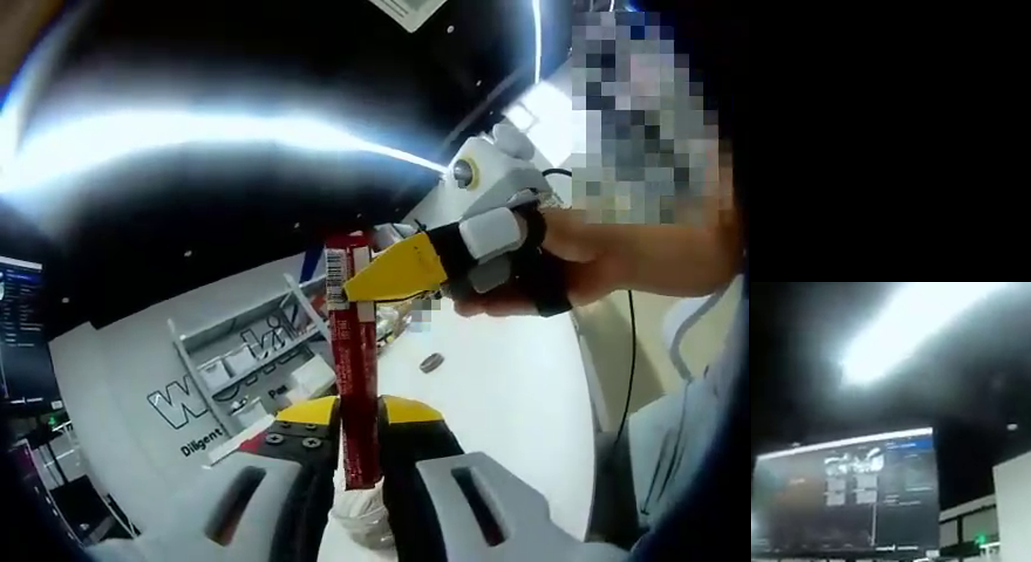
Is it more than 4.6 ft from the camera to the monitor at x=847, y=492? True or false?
False.
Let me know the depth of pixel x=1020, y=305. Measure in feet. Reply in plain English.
Maybe 6 ft.
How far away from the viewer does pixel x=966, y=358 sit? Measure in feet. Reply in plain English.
7 ft, roughly.
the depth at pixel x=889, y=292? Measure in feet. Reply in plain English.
Estimated at 6 ft.
